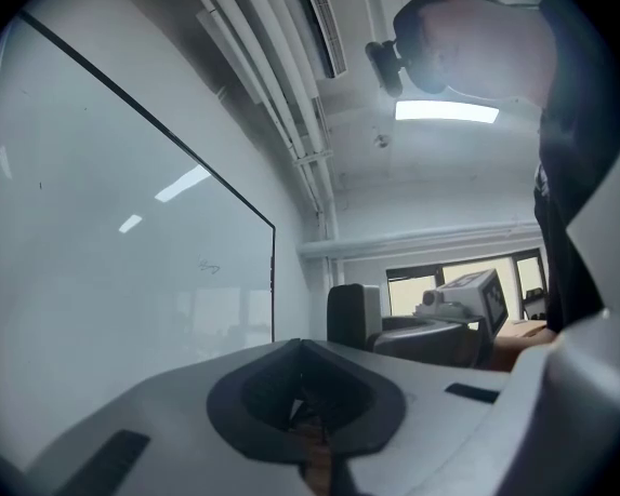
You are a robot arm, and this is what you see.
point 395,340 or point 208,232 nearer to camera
Point 395,340.

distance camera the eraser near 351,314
12.7 centimeters.

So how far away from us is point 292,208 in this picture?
208.0 centimeters.

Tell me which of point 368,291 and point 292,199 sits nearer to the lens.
Point 368,291.

